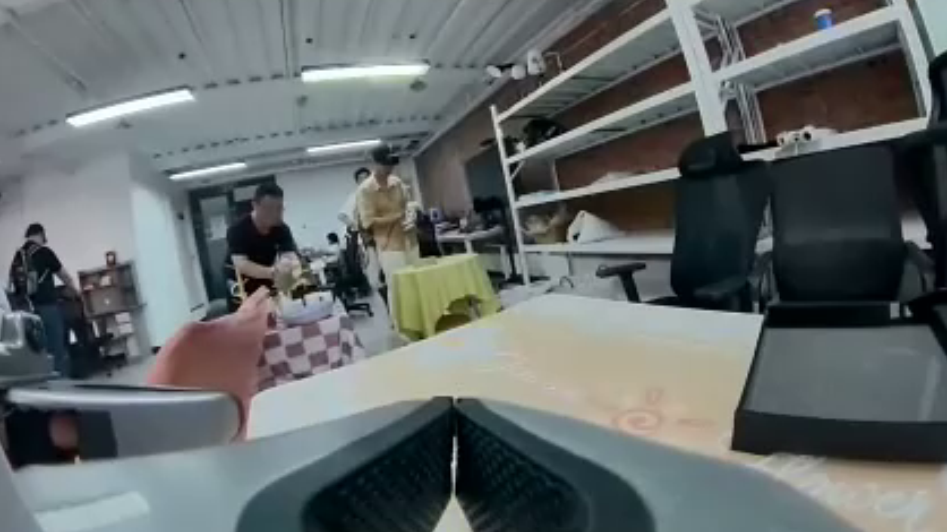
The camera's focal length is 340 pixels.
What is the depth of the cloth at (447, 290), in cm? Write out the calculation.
True size: about 63.7 cm
Edges: (392, 310), (486, 277)
Size in the image = sqrt((486 - 392)^2 + (310 - 277)^2) = 100 px
Depth = focal length * true size / size in the image = 340 * 63.7 / 100 = 216.6 cm
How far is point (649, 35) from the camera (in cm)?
167.8
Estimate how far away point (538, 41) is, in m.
3.199
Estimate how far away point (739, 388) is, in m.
0.245
